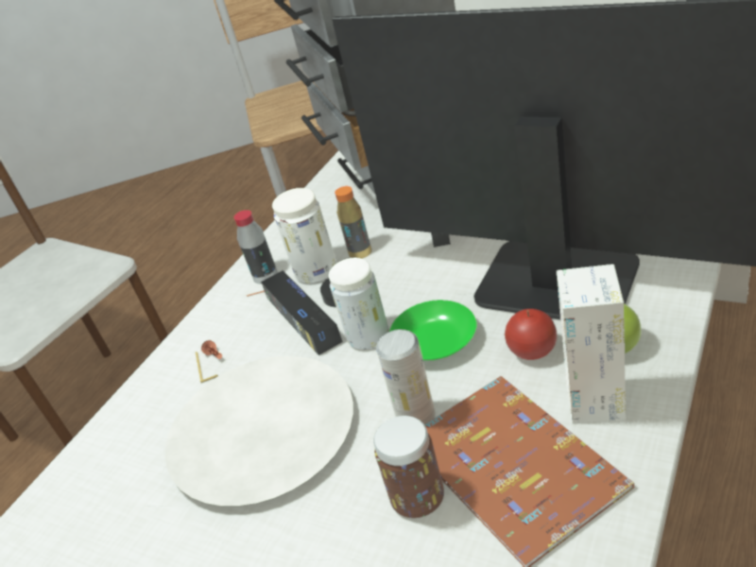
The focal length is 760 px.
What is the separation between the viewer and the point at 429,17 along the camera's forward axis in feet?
3.20

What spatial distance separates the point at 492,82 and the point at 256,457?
581 mm

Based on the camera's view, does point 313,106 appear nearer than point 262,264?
No

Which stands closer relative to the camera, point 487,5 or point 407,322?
point 407,322

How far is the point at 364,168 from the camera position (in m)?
1.45

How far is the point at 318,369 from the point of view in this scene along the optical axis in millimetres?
1094

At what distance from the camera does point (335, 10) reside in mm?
1155

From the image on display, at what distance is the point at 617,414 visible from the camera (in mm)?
923

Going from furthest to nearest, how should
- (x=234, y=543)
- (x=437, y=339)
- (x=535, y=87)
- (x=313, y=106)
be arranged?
(x=313, y=106)
(x=437, y=339)
(x=535, y=87)
(x=234, y=543)

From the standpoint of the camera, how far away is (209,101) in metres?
3.42

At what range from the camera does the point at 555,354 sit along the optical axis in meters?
1.04

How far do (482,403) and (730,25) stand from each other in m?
0.53

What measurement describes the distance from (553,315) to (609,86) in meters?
0.33

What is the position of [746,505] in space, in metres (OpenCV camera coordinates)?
(0.783, 0.471, 1.618)

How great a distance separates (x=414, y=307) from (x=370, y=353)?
0.318 feet

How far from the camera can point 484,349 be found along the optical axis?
3.536 feet

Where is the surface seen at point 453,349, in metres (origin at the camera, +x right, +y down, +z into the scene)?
(0.107, 0.094, 1.083)

